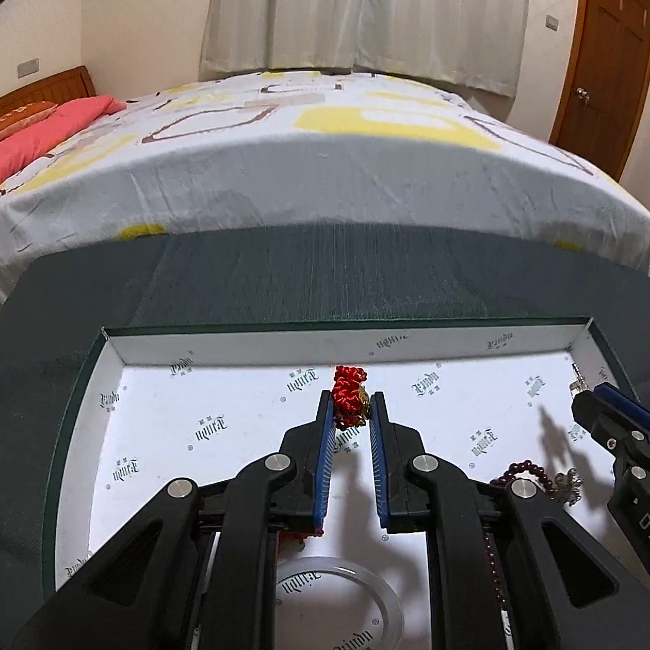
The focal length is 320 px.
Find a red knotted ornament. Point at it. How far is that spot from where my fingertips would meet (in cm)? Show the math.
Where the fingertips would meet: pixel (352, 407), depth ≈ 13.1 cm
Red knotted ornament: pixel (349, 396), depth ≈ 11.5 cm
Ahead = object depth - fingertip depth = 11.5 - 13.1 = -1.6 cm
Right of the fingertips ≈ -0.1 cm
Down from the fingertips ≈ -0.8 cm
Total distance = sqrt(ahead^2 + right^2 + down^2) = sqrt((-1.6)^2 + (-0.1)^2 + (-0.8)^2) = 1.8 cm
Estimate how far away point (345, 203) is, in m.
0.33
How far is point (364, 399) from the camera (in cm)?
11.7
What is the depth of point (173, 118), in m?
0.47
